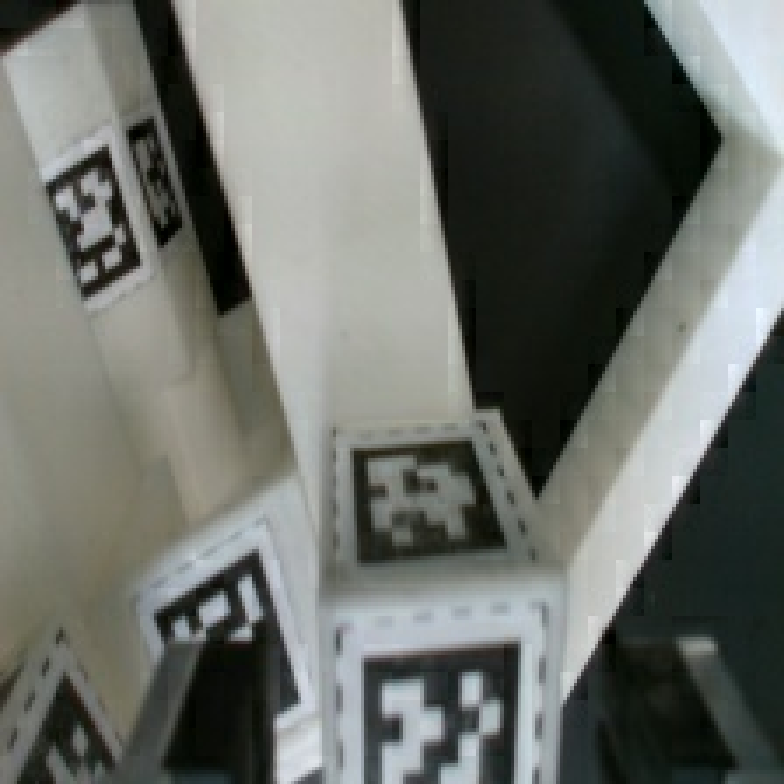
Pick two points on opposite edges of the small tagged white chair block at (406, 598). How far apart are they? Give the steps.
Actual size ~ 2.7 cm
Opposite edges: (323, 598), (561, 598)
Apparent size = 561 - 323 = 238 px
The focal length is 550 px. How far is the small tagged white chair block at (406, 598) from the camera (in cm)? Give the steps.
Depth = focal length * actual size / apparent size = 550 * 2.7 / 238 = 6.2 cm
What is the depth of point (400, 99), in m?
0.081
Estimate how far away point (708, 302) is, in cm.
17.2
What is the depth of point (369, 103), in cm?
8.1
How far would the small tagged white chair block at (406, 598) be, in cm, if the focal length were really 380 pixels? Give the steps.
Depth = focal length * actual size / apparent size = 380 * 2.7 / 238 = 4.3 cm
